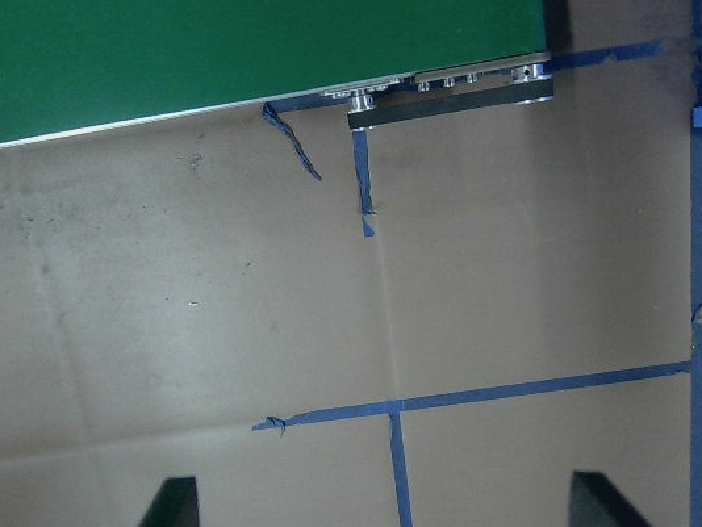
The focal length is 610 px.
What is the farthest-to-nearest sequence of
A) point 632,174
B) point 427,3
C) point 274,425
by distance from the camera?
point 274,425
point 632,174
point 427,3

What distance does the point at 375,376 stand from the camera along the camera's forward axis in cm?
47.8

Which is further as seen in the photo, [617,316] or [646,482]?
[646,482]

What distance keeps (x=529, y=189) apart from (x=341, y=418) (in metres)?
0.23

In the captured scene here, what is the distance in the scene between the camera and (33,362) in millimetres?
469

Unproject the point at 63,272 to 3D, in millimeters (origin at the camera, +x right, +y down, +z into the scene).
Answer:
(-215, 7, 453)

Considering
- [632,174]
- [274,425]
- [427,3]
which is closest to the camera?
[427,3]

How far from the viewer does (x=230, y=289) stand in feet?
1.51

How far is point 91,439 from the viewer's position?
486 millimetres

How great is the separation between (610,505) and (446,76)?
0.902 ft

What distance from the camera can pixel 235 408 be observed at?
482mm

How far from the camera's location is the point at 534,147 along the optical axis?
44.0 cm

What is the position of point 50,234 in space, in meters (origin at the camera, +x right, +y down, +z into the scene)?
(-0.222, -0.021, 0.446)

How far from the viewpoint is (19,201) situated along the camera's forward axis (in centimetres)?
44.0

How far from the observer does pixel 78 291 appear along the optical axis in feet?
1.50

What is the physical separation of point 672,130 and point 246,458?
0.41 meters

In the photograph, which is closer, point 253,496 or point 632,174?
point 632,174

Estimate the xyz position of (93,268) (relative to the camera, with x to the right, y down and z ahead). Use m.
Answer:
(-0.192, 0.004, 0.453)

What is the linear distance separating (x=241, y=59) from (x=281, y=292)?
0.579 feet

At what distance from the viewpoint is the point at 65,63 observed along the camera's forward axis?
1.156 feet

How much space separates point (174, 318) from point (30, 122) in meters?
0.17

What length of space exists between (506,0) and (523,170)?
129mm

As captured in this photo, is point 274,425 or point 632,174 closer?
point 632,174
